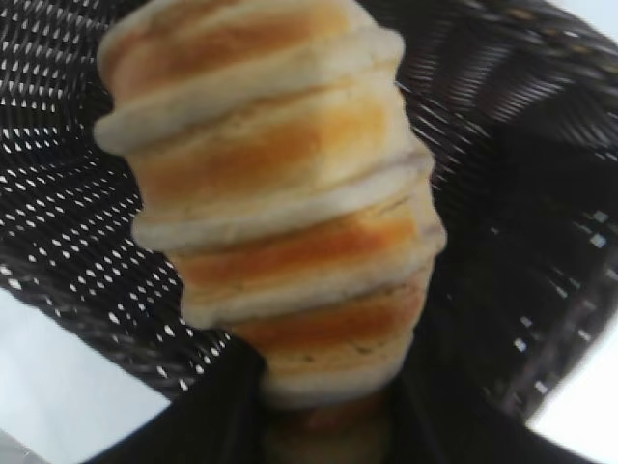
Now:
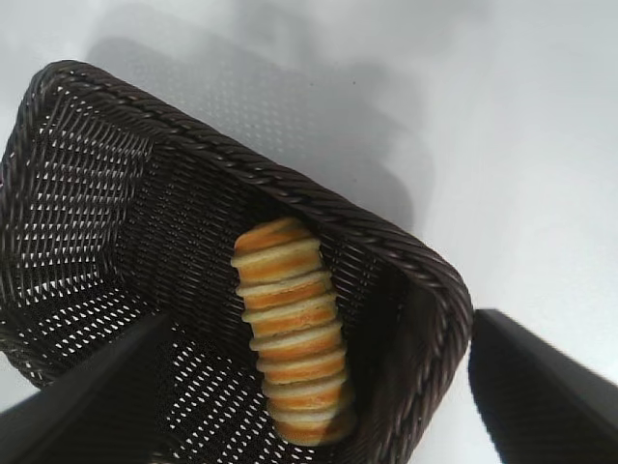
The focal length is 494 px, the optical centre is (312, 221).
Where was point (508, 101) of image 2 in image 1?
out of view
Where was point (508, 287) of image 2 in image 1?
out of view
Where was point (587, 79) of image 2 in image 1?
out of view
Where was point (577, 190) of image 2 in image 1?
out of view
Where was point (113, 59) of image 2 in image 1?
out of view
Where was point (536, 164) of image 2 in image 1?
out of view
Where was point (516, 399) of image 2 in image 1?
on the gripper
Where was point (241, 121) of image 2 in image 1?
out of view
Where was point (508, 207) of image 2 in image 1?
out of view
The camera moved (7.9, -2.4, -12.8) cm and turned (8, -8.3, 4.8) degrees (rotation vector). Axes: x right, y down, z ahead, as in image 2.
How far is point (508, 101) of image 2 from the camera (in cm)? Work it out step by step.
In image 1: out of view, so can't triangulate
Depth by eye: about 32.6 cm
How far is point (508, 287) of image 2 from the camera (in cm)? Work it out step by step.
In image 1: out of view, so can't triangulate
Depth by eye: about 32.2 cm
